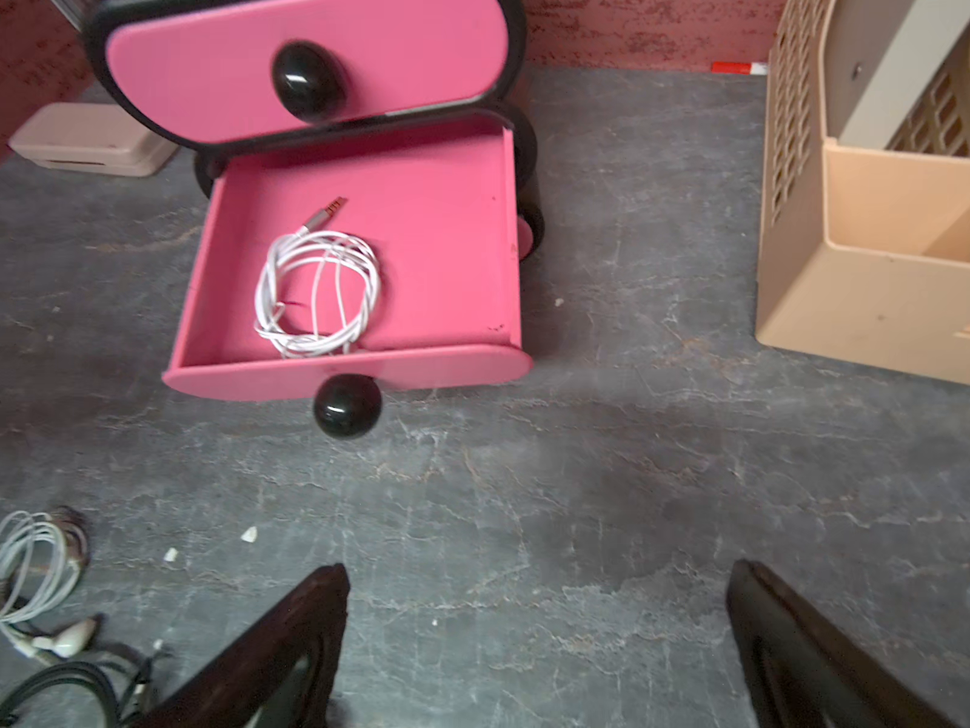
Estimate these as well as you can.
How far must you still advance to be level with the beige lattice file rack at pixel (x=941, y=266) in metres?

0.116

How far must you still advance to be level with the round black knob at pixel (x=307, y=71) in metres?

0.140

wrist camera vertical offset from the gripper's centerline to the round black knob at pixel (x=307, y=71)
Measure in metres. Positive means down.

-0.111

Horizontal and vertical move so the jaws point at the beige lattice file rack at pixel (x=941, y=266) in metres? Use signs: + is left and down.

(-0.179, -0.040)

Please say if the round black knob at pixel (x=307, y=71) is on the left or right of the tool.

left

